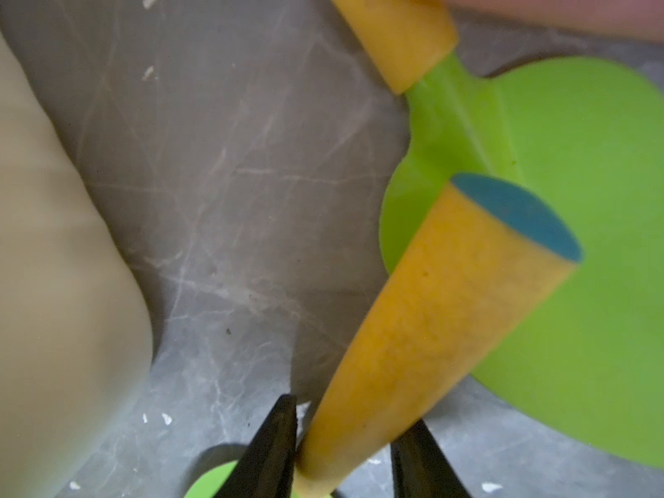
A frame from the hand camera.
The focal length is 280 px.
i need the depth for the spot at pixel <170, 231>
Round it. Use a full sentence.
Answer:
From where the picture was taken, the spot at pixel <170, 231> is about 4 inches away.
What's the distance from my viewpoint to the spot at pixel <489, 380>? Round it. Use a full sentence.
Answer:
The depth of the spot at pixel <489, 380> is 3 inches.
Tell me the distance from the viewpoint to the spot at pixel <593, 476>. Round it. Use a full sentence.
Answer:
From where the picture was taken, the spot at pixel <593, 476> is about 4 inches away.
